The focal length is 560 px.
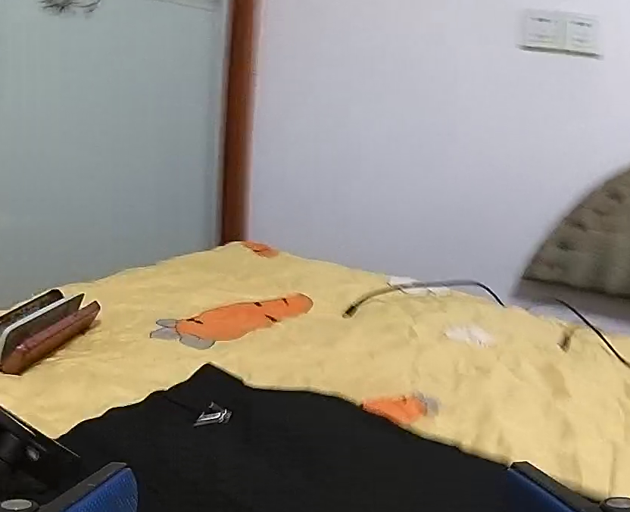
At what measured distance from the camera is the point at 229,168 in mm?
1486

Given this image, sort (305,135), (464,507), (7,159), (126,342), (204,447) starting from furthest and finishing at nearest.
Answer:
1. (305,135)
2. (7,159)
3. (126,342)
4. (204,447)
5. (464,507)

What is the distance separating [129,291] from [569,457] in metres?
0.57

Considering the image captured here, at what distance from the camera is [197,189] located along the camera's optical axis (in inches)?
56.57

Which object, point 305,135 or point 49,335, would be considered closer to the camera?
point 49,335

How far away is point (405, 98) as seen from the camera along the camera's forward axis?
1273 mm

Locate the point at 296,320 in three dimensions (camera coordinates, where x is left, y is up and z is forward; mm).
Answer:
(23, -79, 693)

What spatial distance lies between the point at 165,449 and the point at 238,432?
6.1 centimetres

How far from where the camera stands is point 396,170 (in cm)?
130.8

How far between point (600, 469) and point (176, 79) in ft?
4.01

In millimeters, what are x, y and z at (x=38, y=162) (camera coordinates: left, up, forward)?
(526, 193, 992)

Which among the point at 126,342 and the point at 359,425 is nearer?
the point at 359,425

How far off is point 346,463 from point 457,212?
0.94 meters

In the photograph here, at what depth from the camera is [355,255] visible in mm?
1389

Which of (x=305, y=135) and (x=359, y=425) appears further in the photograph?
(x=305, y=135)

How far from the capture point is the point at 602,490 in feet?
1.24

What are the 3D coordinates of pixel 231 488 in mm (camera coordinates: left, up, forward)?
(56, -151, 348)

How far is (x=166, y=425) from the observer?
1.401 feet

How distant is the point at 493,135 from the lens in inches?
46.69

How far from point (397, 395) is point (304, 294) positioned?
0.29 meters

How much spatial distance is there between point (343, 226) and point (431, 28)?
1.733 ft

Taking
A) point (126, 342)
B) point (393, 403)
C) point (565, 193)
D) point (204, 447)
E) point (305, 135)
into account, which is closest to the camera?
point (204, 447)

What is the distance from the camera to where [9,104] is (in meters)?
0.91
